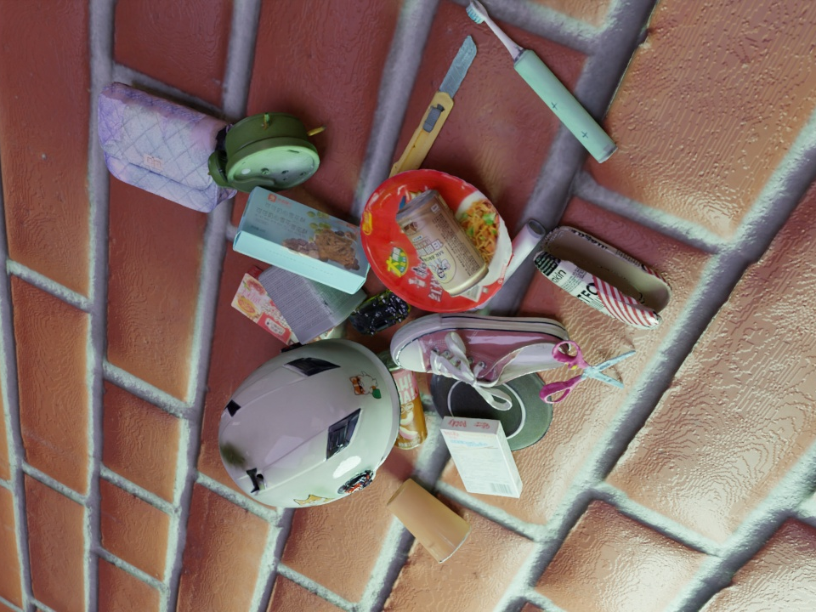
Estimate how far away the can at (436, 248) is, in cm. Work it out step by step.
Edges: (411, 199), (471, 287)
Real size ~ 12.2 cm
Apparent size = sqrt((471 - 411)**2 + (287 - 199)**2) = 107 px
Focal length ~ 780 px
Depth = focal length * real size / apparent size = 780 * 12.2 / 107 = 88.9 cm
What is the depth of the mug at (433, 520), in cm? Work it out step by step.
Edges: (398, 488), (458, 548)
Real size ~ 13.6 cm
Apparent size = sqrt((458 - 398)**2 + (548 - 488)**2) = 85 px
Depth = focal length * real size / apparent size = 780 * 13.6 / 85 = 124.8 cm
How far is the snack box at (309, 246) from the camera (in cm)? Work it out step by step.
Edges: (240, 218), (369, 266)
Real size ~ 17.7 cm
Apparent size = sqrt((369 - 240)**2 + (266 - 218)**2) = 138 px
Depth = focal length * real size / apparent size = 780 * 17.7 / 138 = 100.0 cm
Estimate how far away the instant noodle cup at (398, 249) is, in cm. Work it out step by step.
Edges: (360, 238), (511, 238)
Real size ~ 18.7 cm
Apparent size = 511 - 360 = 151 px
Depth = focal length * real size / apparent size = 780 * 18.7 / 151 = 96.6 cm
